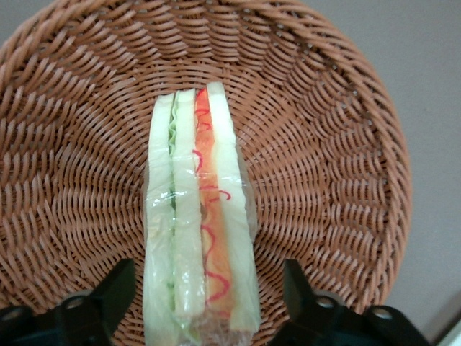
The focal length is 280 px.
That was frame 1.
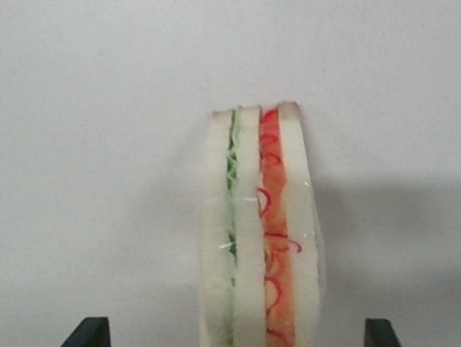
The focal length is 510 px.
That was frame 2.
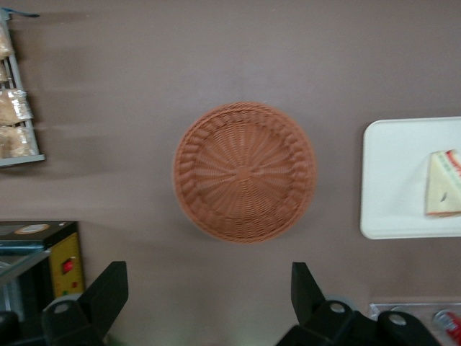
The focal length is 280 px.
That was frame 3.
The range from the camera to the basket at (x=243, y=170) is 61.1 cm.
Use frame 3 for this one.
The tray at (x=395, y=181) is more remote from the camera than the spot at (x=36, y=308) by 8.7 cm.
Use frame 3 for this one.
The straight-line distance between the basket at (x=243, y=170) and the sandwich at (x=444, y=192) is 44.6 cm.
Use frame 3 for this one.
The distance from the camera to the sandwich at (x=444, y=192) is 61.4 cm.
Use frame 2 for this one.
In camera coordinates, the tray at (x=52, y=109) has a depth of 28.3 cm.
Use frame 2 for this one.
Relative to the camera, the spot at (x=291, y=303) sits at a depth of 20.9 cm.
